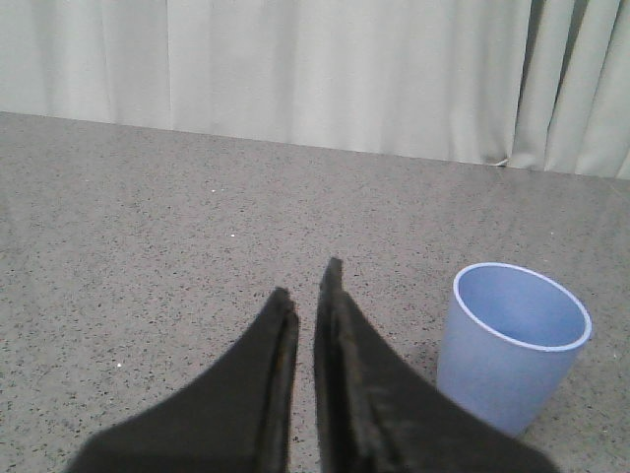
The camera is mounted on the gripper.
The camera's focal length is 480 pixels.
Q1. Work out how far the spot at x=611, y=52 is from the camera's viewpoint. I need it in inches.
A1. 27.1in from the camera.

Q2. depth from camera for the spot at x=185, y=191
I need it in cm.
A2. 58.8cm from the camera.

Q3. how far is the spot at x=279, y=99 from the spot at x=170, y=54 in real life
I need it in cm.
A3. I get 16.5cm.

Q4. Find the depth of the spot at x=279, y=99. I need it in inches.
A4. I'd estimate 28.6in.

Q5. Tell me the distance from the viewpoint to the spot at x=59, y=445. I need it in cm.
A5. Looks like 29.5cm.

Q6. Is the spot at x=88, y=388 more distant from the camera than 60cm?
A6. no

